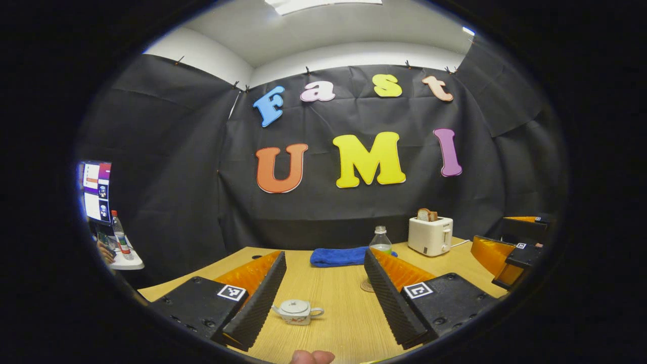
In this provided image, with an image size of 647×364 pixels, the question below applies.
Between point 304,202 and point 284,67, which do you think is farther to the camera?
point 284,67

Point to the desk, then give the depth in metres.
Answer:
[339, 283], 0.388 metres

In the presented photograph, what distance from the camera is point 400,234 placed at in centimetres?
67.8

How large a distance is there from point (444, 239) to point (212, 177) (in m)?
1.204

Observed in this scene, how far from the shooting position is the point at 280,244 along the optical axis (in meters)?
0.767

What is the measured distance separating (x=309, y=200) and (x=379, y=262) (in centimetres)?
66.6

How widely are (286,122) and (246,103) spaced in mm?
454

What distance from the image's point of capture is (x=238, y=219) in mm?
827

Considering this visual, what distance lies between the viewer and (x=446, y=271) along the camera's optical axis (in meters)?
0.309

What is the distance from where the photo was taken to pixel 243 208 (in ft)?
2.686

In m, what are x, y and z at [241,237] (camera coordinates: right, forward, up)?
(-0.487, 0.809, -0.349)

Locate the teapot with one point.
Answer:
(295, 312)

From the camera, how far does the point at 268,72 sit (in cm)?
112.3

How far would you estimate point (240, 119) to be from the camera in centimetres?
93.0

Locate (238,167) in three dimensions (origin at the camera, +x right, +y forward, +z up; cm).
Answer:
(-51.0, 85.9, 11.7)

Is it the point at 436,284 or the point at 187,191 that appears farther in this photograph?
the point at 187,191

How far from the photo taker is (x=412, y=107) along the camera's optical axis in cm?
72.8

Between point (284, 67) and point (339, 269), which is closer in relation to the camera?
point (339, 269)

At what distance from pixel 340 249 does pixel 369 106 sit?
87.2 centimetres
